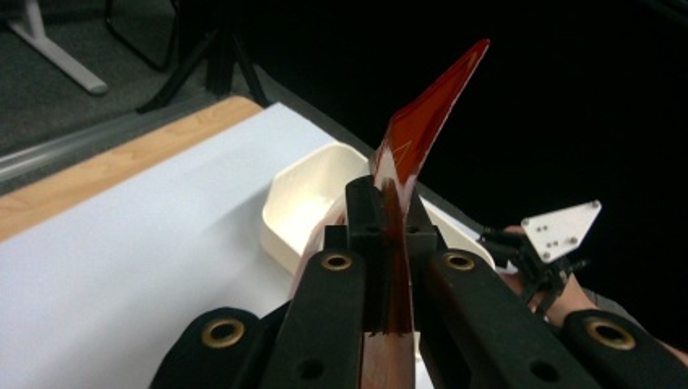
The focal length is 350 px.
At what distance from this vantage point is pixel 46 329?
27.9 centimetres

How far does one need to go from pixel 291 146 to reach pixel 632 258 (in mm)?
1275

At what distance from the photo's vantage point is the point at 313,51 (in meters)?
1.497

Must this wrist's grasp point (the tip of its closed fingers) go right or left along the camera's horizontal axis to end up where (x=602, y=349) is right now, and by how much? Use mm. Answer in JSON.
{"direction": "right", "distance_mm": 29}

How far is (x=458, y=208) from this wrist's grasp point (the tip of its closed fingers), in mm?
1437

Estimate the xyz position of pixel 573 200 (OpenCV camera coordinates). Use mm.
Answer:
(787, 18, 1200)

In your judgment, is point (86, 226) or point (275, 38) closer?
point (86, 226)

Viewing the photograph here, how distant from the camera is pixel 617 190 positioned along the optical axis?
1.113 metres

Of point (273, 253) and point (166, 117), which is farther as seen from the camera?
point (166, 117)

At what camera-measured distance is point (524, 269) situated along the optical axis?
41.5cm

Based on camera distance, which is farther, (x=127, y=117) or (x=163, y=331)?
(x=127, y=117)

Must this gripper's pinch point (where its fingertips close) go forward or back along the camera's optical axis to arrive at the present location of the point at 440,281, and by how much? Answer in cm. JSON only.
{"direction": "back", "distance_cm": 4.3}

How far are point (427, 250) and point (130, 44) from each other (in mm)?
1939

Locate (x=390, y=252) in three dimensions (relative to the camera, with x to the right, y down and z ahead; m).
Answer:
(0.011, 0.014, 0.084)

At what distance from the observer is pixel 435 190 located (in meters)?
1.494

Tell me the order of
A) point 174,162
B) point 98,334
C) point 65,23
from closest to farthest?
point 98,334 < point 174,162 < point 65,23

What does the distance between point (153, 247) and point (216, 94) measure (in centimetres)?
138.8

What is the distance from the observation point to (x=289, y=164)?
0.513 meters

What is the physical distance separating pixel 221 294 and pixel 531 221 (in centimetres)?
34.3

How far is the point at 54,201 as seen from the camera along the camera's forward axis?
366 millimetres

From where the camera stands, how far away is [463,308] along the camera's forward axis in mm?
60

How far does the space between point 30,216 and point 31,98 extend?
120.5cm

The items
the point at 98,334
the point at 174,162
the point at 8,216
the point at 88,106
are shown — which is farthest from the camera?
the point at 88,106

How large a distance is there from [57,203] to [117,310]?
0.149 m

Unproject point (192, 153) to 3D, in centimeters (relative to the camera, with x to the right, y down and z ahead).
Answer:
(-19.9, -5.5, 46.1)

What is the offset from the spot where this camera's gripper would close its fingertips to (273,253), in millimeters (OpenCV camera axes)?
(-86, 62, 270)

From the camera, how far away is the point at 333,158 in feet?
1.458
